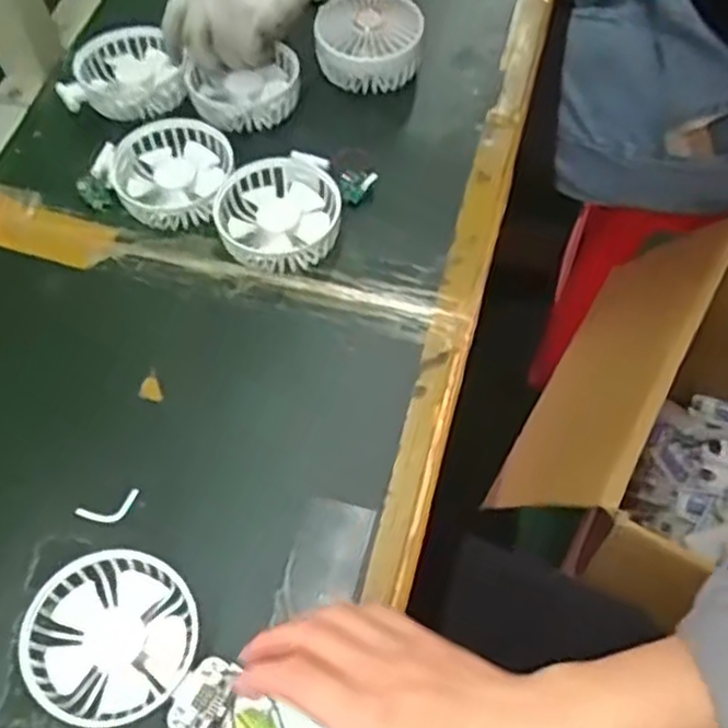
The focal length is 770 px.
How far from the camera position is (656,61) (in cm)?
79.7

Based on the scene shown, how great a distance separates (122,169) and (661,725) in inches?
20.06

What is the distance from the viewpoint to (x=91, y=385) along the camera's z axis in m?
0.520

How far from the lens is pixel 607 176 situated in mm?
886

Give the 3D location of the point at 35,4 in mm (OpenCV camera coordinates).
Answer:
(-256, -280, 622)

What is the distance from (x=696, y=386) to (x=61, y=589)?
0.927 metres

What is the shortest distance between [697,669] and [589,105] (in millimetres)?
670

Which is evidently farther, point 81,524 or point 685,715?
point 81,524

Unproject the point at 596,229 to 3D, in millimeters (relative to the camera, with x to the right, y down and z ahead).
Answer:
(358, -207, 1205)

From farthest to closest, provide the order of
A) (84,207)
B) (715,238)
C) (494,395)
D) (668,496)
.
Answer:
(494,395) → (668,496) → (715,238) → (84,207)

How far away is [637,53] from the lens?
81.7 centimetres

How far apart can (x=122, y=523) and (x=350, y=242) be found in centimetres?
25.1

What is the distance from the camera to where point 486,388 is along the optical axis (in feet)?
4.378

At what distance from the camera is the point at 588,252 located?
4.069 ft

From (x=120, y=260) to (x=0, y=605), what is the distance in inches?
9.84

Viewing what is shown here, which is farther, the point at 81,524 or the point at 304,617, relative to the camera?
the point at 81,524

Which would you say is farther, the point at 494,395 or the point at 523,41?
the point at 494,395

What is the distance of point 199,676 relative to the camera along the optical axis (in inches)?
15.85

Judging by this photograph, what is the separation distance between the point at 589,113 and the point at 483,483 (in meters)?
0.679

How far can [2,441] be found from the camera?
0.499 m

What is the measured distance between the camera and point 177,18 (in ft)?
2.003

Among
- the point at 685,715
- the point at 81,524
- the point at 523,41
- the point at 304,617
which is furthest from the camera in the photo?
the point at 523,41

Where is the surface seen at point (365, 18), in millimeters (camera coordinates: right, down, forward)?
(1, -275, 633)
